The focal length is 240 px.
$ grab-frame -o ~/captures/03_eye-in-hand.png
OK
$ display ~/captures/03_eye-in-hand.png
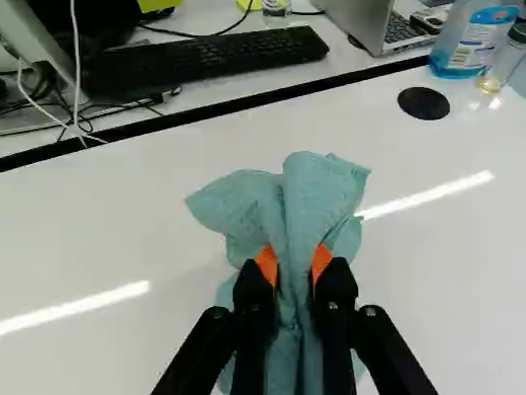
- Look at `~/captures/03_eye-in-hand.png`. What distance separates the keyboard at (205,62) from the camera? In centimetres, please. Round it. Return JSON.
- {"result_cm": 46}
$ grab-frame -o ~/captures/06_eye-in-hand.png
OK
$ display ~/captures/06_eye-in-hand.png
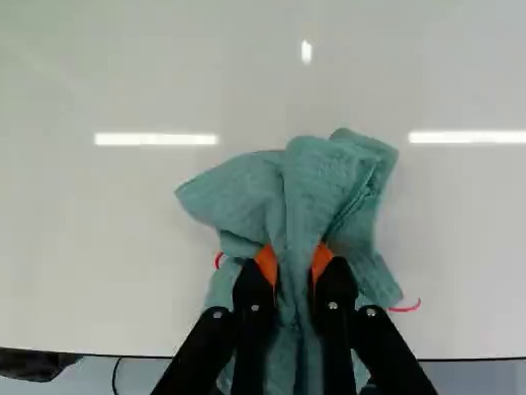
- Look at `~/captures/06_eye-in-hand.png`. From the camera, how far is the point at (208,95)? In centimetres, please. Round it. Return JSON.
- {"result_cm": 23}
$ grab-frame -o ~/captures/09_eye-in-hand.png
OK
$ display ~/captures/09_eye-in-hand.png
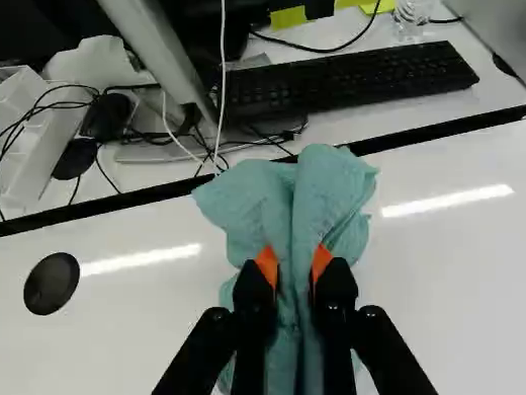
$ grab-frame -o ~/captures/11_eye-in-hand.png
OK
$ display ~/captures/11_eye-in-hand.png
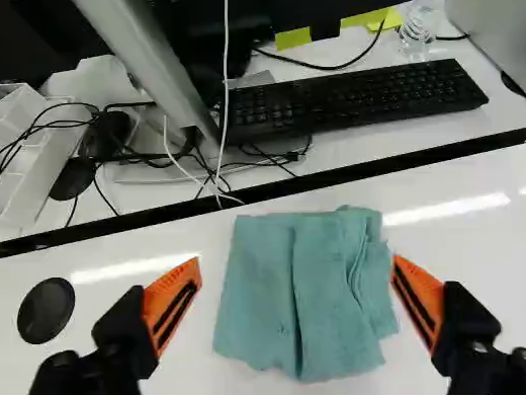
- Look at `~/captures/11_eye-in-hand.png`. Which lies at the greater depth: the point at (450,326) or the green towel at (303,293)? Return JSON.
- {"result": "green towel at (303,293)"}
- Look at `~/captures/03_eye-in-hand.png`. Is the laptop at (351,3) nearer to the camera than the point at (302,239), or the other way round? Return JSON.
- {"result": "point at (302,239)"}
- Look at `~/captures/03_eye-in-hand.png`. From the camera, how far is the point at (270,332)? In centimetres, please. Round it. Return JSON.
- {"result_cm": 11}
